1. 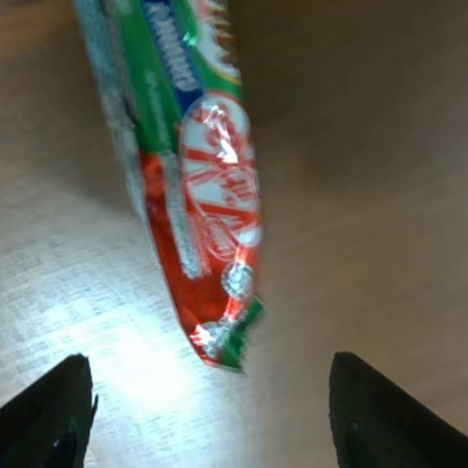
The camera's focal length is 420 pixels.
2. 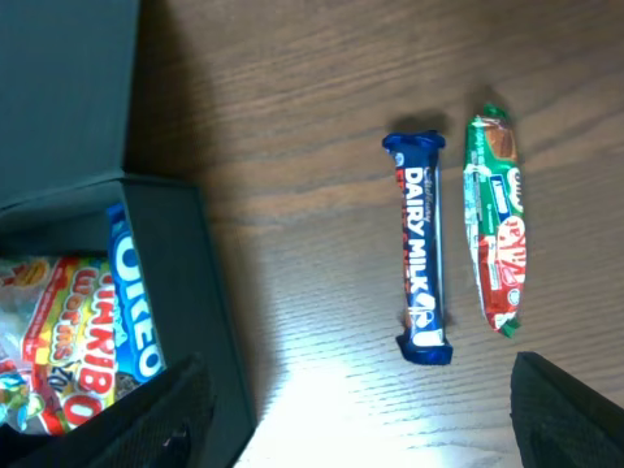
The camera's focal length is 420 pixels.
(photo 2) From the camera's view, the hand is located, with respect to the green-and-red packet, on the left.
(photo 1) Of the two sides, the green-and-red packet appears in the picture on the left.
